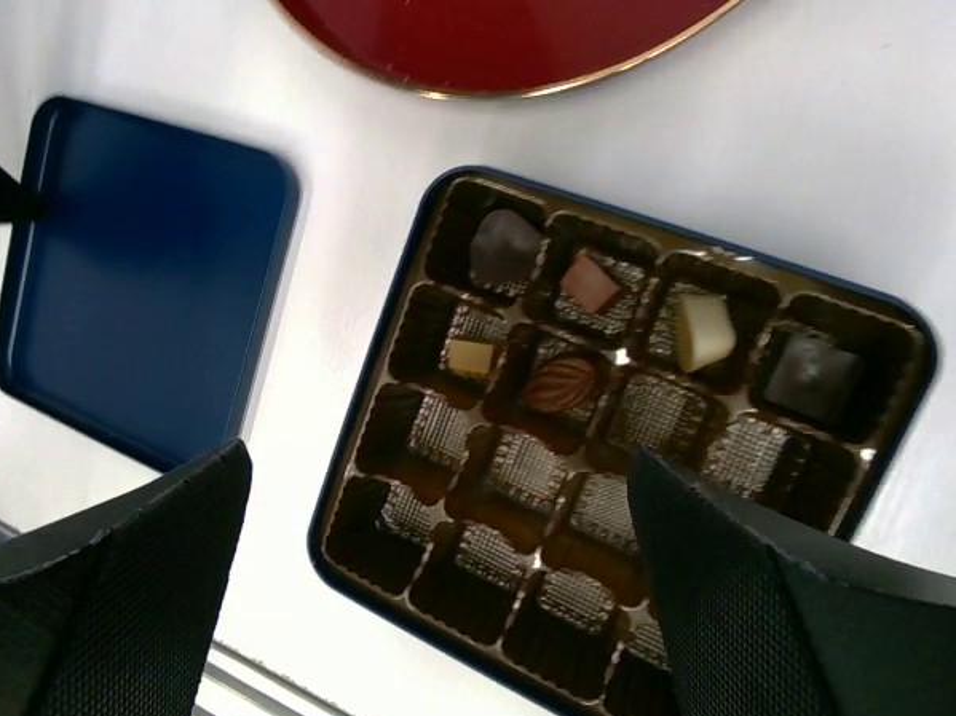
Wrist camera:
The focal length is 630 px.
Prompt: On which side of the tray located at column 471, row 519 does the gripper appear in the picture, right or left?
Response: left

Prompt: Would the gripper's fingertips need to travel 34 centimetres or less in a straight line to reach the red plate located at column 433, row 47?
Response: yes

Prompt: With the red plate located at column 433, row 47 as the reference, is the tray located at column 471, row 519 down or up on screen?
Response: down

